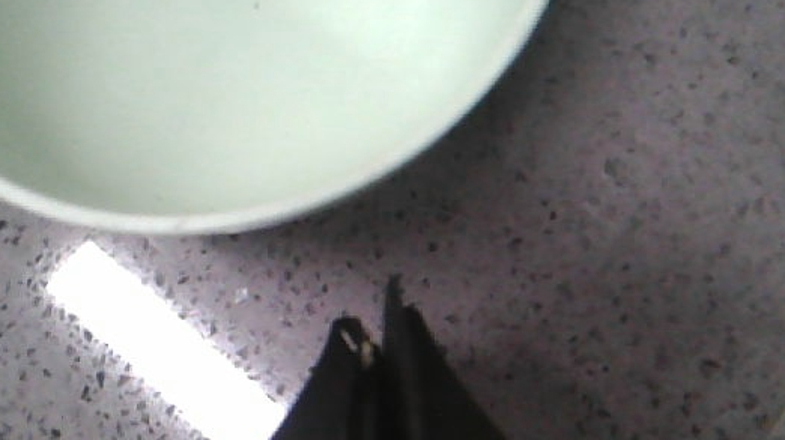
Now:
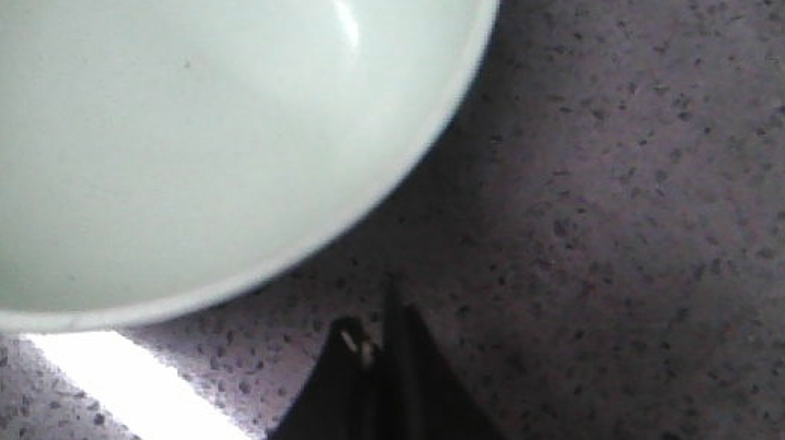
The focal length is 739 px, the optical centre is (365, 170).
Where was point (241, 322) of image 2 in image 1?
[307, 247]
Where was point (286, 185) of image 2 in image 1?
[350, 121]
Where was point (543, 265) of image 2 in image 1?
[593, 200]
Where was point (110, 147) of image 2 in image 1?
[184, 84]
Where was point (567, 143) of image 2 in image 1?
[619, 85]
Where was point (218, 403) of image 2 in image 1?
[287, 321]
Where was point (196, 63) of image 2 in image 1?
[263, 5]
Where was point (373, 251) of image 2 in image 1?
[431, 185]
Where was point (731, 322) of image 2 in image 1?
[771, 255]
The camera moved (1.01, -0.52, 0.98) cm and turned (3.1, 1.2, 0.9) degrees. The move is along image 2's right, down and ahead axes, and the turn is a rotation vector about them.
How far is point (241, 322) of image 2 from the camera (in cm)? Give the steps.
In image 1: (307, 247)
Lens distortion: small
With the camera's turn undone = (307, 247) rotated by (-3.1, -1.2, -0.9) degrees = (292, 289)
Shift in x = 292 − 241 = 51 px
Pixels from centre = 292 − 365 = -73 px
Depth = (focal length × move right − pixels from centre × move ahead) / shift = (739 × 1.01 − (-73) × 0.98) / 51 = (746.39 − (-71.54)) / 51 = 817.93 / 51 = 16.0 cm
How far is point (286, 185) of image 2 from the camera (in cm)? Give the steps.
In image 1: (350, 121)
Lens distortion: small
With the camera's turn undone = (350, 121) rotated by (-3.1, -1.2, -0.9) degrees = (334, 161)
Shift in x = 334 − 286 = 48 px
Pixels from centre = 334 − 365 = -31 px
Depth = (focal length × move right − pixels from centre × move ahead) / shift = (739 × 1.01 − (-31) × 0.98) / 48 = (746.39 − (-30.38)) / 48 = 776.77 / 48 = 16.2 cm
